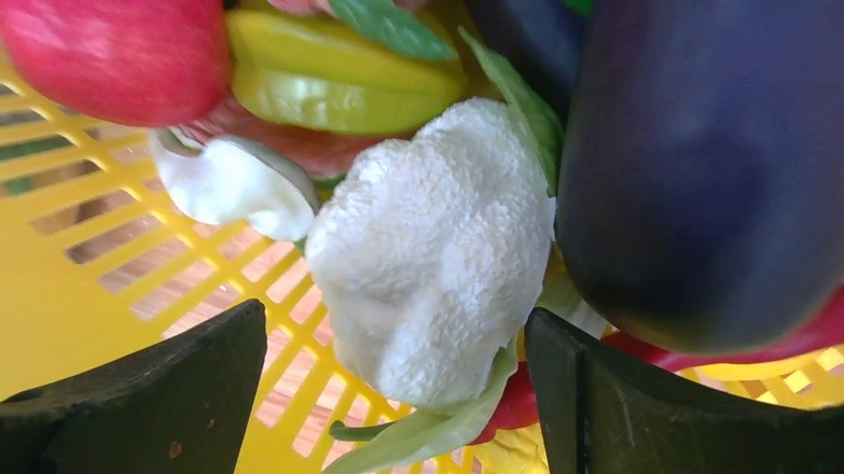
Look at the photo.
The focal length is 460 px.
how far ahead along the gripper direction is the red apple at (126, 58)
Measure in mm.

58 millimeters

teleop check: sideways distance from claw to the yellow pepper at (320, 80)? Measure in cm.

Left by 2.8 centimeters

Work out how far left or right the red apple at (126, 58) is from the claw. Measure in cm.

Left by 8.5 centimeters

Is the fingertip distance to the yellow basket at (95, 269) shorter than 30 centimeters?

Yes

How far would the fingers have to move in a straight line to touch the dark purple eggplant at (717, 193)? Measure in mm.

93 millimeters

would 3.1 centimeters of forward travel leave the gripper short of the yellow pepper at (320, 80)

Yes

